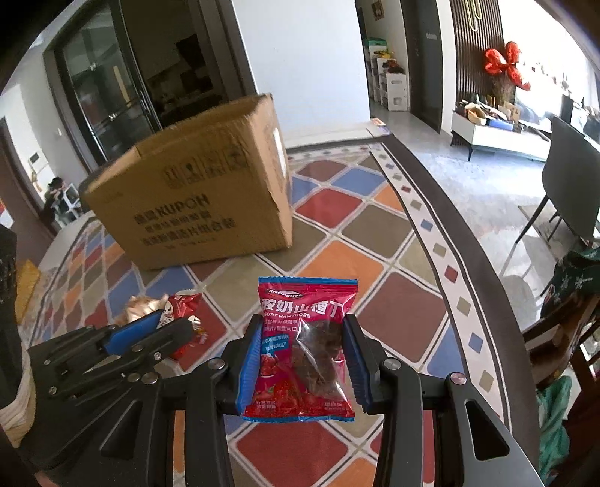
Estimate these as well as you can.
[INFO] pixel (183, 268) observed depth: 27.5 centimeters
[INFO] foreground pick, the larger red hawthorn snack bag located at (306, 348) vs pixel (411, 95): the larger red hawthorn snack bag located at (306, 348)
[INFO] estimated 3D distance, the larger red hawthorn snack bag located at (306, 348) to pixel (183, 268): 23.4 centimeters
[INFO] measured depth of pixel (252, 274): 24.6 centimeters
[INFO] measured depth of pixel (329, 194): 31.4 centimeters
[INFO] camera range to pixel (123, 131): 112.0 centimeters
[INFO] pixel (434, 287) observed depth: 19.6 centimeters
